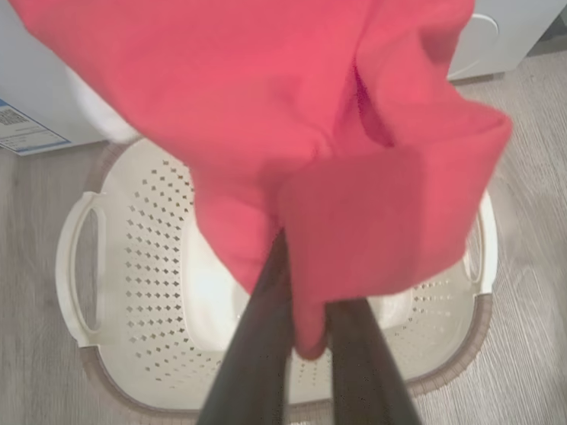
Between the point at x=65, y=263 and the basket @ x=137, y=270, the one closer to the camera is the point at x=65, y=263.
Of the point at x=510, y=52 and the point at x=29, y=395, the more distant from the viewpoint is the point at x=29, y=395.
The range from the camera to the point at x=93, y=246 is 33.6 centimeters.
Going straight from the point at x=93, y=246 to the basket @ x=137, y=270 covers 5.7 centimeters.
